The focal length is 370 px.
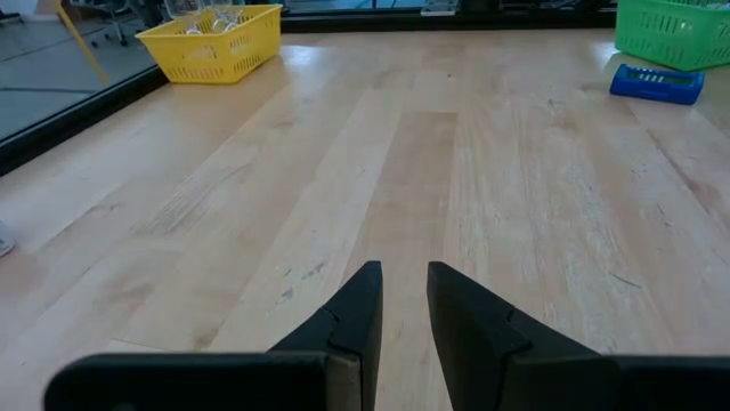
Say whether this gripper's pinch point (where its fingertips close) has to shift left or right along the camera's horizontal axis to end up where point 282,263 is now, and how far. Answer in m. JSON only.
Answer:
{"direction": "left", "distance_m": 0.055}

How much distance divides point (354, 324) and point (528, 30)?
22.02 inches

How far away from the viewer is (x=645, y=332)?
14.9 centimetres

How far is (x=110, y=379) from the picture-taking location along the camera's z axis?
0.036 metres

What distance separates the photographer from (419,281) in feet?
0.589

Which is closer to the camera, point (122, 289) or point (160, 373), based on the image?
point (160, 373)

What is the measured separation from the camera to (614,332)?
0.493 ft

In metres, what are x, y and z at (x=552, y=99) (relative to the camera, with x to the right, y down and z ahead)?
(0.165, -0.098, 0.328)

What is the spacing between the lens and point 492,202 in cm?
22.3

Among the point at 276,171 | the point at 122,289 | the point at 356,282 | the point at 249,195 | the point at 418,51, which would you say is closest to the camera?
the point at 356,282

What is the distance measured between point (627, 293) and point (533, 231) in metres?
0.052

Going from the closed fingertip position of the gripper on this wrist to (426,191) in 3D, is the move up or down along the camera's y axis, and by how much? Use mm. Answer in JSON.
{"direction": "up", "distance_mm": 31}

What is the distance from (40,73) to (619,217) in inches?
180.60

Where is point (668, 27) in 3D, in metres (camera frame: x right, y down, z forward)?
(0.286, -0.173, 0.348)

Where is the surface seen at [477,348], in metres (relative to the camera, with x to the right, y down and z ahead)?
(0.020, 0.026, 0.069)

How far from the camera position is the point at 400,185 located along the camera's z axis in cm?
24.4

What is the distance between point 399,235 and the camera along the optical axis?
20.6cm

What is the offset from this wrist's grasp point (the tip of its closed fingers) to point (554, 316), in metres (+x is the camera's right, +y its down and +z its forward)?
(0.070, 0.027, 0.049)

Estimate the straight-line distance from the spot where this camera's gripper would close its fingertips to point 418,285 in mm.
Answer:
71

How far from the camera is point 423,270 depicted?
0.185 meters

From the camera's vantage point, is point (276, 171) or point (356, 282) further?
point (276, 171)

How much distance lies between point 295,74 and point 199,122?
0.452ft

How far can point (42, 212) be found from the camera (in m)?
0.248

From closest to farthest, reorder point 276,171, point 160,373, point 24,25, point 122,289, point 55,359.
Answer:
point 160,373 < point 55,359 < point 122,289 < point 276,171 < point 24,25

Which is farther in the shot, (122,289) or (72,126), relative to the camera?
(72,126)

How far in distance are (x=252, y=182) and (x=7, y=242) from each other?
0.144 meters

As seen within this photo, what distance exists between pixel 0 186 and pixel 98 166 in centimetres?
6.7
